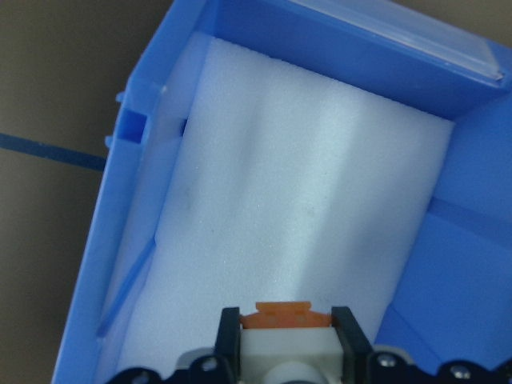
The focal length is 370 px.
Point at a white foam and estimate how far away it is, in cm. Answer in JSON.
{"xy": [305, 178], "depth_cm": 27.4}
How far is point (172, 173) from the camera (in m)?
0.260
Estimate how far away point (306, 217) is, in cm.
27.9
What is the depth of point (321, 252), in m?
0.285
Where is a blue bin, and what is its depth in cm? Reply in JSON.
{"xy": [449, 312], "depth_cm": 23.6}
